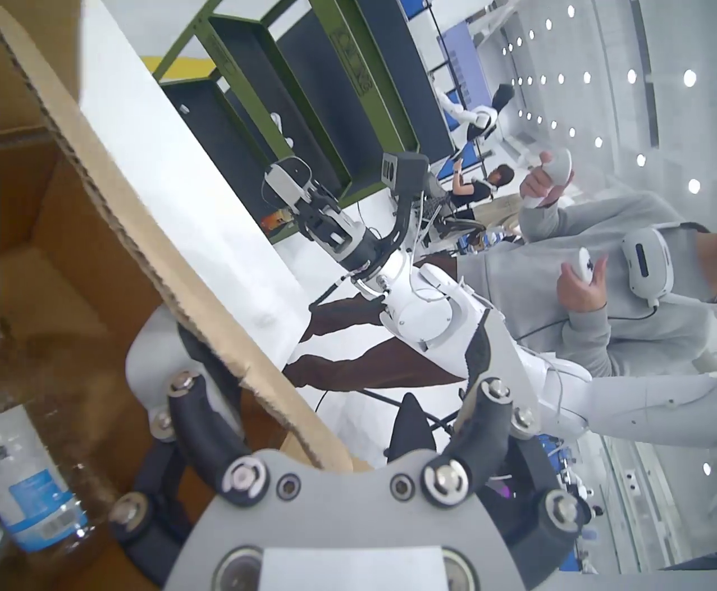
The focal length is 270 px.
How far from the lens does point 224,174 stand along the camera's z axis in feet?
3.373

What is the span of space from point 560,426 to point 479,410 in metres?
0.497

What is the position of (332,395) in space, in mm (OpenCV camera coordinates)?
(-142, 552, 1473)

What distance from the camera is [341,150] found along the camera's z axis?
1197mm

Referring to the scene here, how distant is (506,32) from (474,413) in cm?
662.4

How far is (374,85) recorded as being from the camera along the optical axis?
0.701 m

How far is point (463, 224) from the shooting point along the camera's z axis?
326.1 cm

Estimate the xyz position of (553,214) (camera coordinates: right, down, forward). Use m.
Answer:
(0.482, -0.200, 0.661)

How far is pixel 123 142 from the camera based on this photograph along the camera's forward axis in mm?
297

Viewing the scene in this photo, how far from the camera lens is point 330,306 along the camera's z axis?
1047mm

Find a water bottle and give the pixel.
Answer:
[32,488]

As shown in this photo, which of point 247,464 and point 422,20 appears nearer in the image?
point 247,464

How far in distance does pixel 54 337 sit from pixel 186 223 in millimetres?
198

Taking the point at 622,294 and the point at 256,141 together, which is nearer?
the point at 622,294

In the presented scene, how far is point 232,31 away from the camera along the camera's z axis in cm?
78.9

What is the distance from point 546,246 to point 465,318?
0.479m

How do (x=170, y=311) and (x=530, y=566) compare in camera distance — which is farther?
(x=170, y=311)

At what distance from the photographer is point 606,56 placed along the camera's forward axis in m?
3.177
